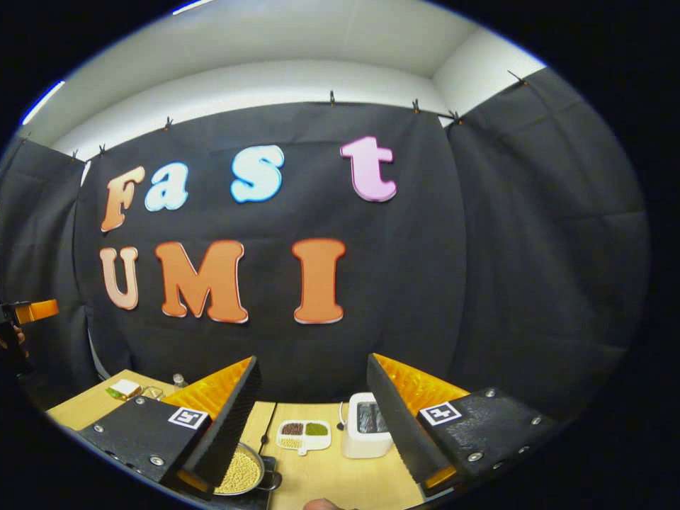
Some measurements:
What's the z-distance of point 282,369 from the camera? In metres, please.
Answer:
The camera is 0.632 m from point 282,369.
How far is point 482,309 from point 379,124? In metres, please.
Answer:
Straight line: 0.716 m.
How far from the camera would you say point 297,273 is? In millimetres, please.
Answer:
It's about 568 mm away.
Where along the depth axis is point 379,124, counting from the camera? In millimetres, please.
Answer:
The camera is 553 mm from point 379,124.
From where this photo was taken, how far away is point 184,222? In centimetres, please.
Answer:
About 52.9 cm.
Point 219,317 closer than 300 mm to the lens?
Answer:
No
